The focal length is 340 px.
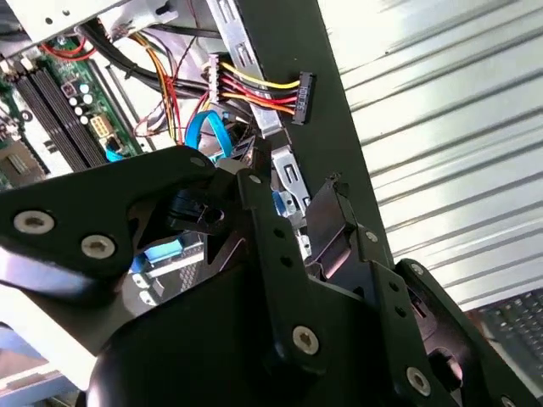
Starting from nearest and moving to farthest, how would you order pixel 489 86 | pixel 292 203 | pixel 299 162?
pixel 299 162 < pixel 292 203 < pixel 489 86

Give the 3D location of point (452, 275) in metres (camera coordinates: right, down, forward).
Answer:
(0.244, 0.100, 0.446)

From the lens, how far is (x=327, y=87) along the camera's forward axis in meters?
0.172

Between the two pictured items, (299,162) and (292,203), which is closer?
(299,162)

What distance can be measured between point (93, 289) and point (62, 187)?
0.026m

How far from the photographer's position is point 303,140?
185 millimetres

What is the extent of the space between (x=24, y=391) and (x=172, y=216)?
0.891ft

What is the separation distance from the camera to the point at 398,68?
33.4cm

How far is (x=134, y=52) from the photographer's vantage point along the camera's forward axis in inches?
12.29

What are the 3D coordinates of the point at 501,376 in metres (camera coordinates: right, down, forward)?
(0.060, 0.045, 0.086)

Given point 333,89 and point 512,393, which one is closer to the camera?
point 512,393

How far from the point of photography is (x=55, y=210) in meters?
0.067

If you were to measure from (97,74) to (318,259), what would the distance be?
296 millimetres

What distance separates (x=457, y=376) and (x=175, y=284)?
230 millimetres

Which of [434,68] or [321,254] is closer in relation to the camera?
[321,254]

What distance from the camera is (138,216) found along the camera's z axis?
0.087 metres

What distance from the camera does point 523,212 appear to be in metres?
0.408

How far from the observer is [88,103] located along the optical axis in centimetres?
31.2

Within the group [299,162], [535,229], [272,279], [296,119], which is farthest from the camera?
[535,229]

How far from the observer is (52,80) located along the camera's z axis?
305 millimetres

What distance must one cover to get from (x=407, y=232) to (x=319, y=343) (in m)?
0.387

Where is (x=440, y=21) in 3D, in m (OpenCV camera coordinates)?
(0.163, -0.172, 0.317)

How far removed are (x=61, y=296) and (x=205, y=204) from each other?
0.051 meters
